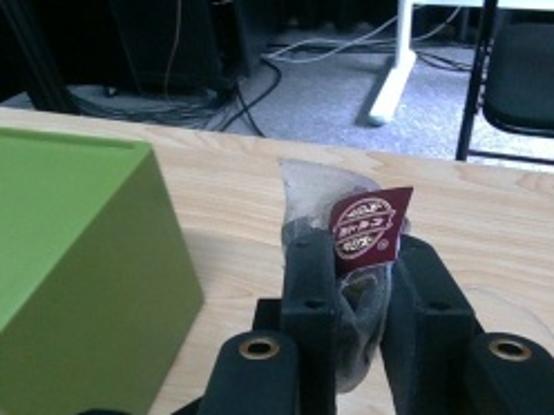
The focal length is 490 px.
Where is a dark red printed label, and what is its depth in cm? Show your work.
Pixel: (365, 224)
Endpoints: (368, 192), (380, 262)
Apparent span = sqrt((380 - 368)**2 + (262 - 192)**2) = 71 px
Actual span ~ 1.4 cm
Distance from the camera = focal length * actual span / apparent span = 490 * 1.4 / 71 = 9.7 cm
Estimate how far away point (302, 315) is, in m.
0.077
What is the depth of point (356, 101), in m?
1.704
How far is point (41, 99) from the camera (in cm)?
144.8
